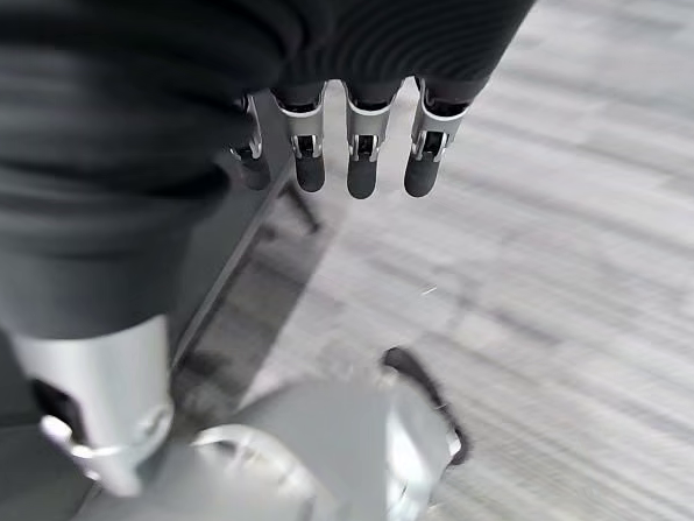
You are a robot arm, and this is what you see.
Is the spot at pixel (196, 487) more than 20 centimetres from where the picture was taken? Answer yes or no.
No.

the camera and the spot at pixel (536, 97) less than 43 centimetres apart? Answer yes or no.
No.

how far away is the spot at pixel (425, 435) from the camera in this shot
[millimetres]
That's 249 millimetres.

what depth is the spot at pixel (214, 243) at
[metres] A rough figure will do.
Estimated at 0.41 metres.

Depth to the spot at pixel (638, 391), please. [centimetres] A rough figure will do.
Estimated at 54 centimetres.

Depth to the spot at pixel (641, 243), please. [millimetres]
It's roughly 598 millimetres from the lens.

